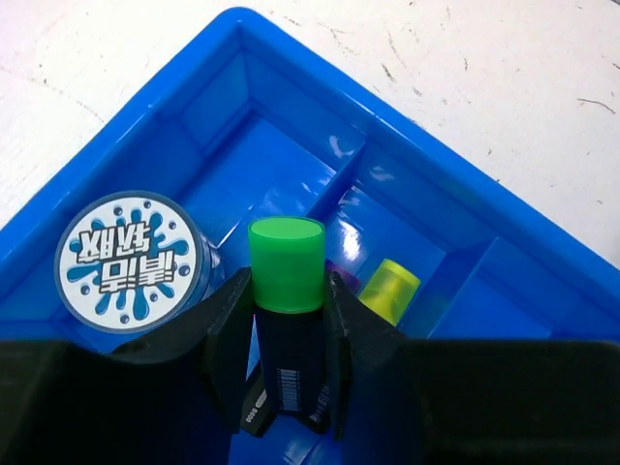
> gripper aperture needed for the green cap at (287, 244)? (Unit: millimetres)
25 mm.
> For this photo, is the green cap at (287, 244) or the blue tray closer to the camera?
The green cap.
